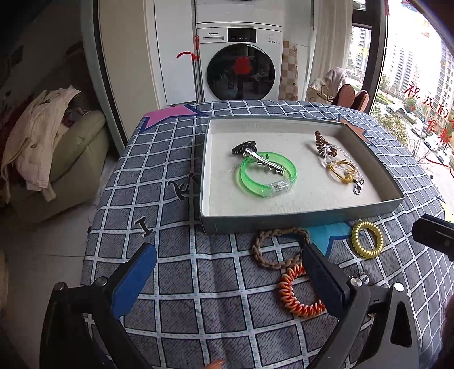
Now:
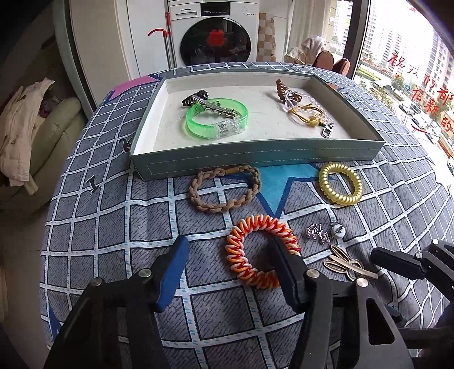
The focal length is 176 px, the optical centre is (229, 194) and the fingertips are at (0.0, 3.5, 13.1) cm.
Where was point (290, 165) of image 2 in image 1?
[330, 224]
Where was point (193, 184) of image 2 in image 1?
[257, 244]
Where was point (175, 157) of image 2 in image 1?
[244, 222]
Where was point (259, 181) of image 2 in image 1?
[309, 242]
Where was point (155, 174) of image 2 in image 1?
[219, 231]
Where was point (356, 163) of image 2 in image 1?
[379, 218]
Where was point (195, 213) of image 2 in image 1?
[258, 269]
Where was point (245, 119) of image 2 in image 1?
[295, 179]
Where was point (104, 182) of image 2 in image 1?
[158, 228]
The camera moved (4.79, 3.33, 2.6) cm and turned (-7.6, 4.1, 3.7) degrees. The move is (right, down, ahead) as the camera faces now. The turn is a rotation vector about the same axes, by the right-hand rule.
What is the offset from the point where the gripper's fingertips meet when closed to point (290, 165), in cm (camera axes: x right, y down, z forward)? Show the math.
Match in image 1: (330, 224)
Lens distortion: too large to triangulate
Depth ≈ 16.7 cm
Right of the camera ≈ 6.2 cm
Down from the camera ≈ -2.9 cm
From the fingertips = (right, down, depth) − fingertips = (6.2, -2.9, 16.7) − (0.0, 3.5, 13.1) = (6.2, -6.4, 3.6) cm
Between the fingers? no
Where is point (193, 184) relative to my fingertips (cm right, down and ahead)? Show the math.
Match in image 1: (257, 244)
Lens distortion: small
Without the rotation = (257, 244) rotated by (7.6, -4.1, -3.7) degrees = (246, 218)
Parallax in x = 246 − 193 = 53 px
Pixels from centre = 246 − 229 = 17 px
Depth = (focal length × move right − pixels from centre × move ahead) ÷ parallax = (176 × 4.79 − 17 × 2.6) ÷ 53 = (843.04 − 44.2) ÷ 53 = 798.84 ÷ 53 = 15.1 cm
Right of the camera = (x − centre x) × depth ÷ focal length = (193 − 229) × 15.1 ÷ 176 = -3.1 cm
Down from the camera = (y − centre y) × depth ÷ focal length = (184 − 194) × 15.1 ÷ 176 = -0.9 cm
From the fingertips = (right, down, depth) − fingertips = (-3.1, -0.9, 15.1) − (0.0, 3.5, 13.1) = (-3.1, -4.4, 2.0) cm
Between the fingers? no
